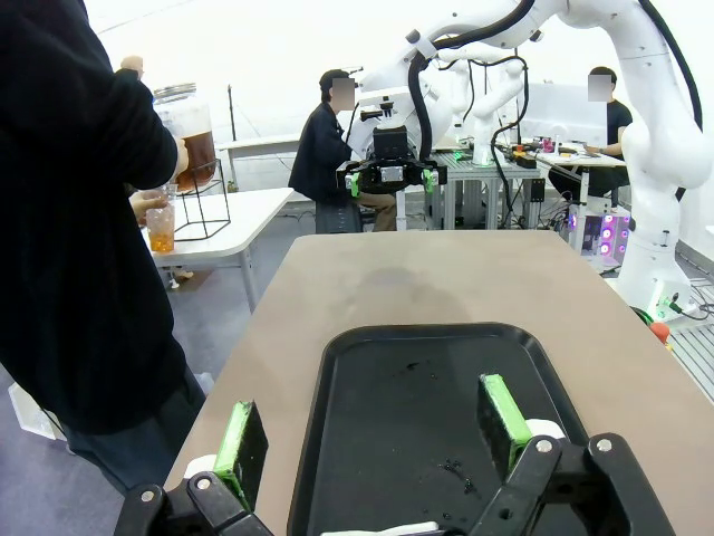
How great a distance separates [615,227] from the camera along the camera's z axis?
2.53 metres

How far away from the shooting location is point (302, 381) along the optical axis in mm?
449

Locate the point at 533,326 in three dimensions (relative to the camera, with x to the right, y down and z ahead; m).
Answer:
(0.233, 0.052, 0.525)

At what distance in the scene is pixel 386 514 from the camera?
0.29 metres

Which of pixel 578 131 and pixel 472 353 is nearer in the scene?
pixel 472 353

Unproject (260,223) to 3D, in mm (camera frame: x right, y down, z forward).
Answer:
(-261, -161, 962)

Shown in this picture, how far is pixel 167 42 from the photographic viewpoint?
3.25m

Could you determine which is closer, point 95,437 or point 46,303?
point 46,303

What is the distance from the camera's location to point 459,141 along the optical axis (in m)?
2.89

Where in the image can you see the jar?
(187, 140)

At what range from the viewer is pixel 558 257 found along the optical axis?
0.74 meters

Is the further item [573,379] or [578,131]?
[578,131]

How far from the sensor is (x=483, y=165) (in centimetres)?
235.1

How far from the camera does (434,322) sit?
1.805 feet

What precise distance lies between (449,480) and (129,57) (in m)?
2.74

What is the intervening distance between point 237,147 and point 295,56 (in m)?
1.12

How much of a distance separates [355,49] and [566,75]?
6.922 feet

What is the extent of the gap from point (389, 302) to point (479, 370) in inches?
7.74
